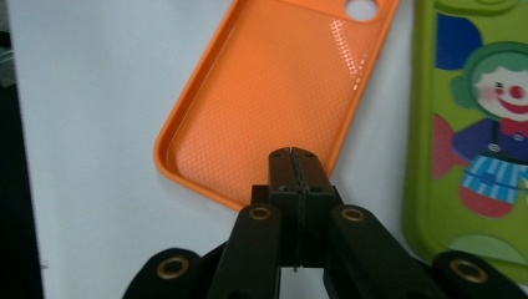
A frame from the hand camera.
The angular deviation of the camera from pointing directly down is 17°.
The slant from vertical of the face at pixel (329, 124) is 89°.
